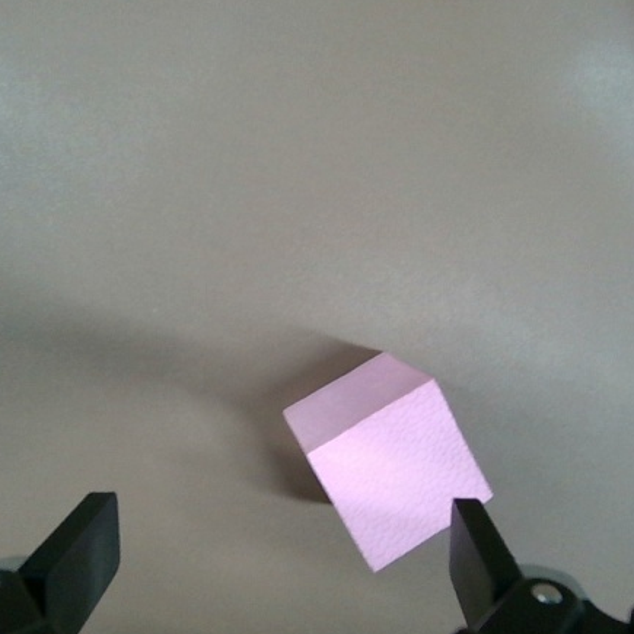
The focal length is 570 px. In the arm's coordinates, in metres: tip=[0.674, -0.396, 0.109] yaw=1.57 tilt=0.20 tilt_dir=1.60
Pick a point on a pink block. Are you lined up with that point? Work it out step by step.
Pink block: at (386, 459)
Where the gripper would land: (253, 421)
Offset right in the picture: about 0.048 m
Offset up in the picture: about -0.002 m
Picture right, in the arm's axes = (cos(yaw), sin(yaw)) = (cos(1.57), sin(1.57)) = (0.001, 1.000)
Picture up, in the arm's axes = (-sin(yaw), cos(yaw)) = (-1.000, 0.001)
Move = offset right * picture right + offset up * picture up = 0.048 * (0.001, 1.000) + (-0.002) * (-1.000, 0.001) = (0.002, 0.048) m
Goal = tip + move = (0.674, -0.396) + (0.002, 0.048) = (0.676, -0.348) m
Length of the move = sqrt(0.002^2 + 0.048^2) = 0.048 m
Lined up (within 0.02 m)? 0.048 >= 0.02, so no
